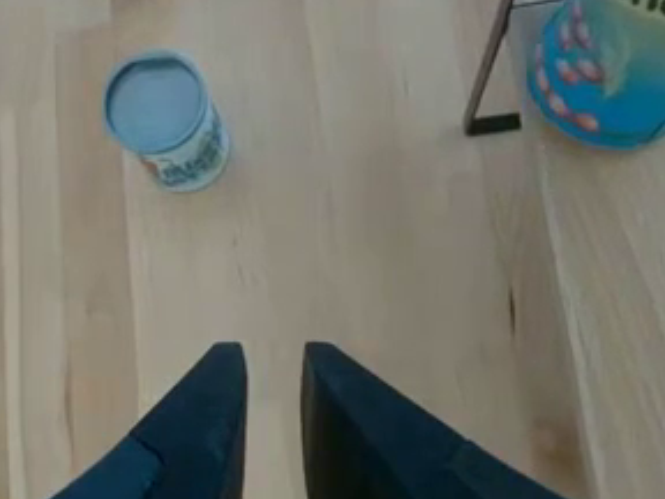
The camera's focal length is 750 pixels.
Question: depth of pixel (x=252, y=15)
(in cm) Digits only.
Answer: 53.2

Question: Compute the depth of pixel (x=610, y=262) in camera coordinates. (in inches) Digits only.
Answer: 13.2

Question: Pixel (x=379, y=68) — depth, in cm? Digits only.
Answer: 51.9

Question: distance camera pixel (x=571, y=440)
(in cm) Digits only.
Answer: 46.4

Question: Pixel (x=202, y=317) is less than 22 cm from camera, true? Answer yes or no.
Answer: no

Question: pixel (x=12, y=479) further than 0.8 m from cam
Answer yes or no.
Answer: no

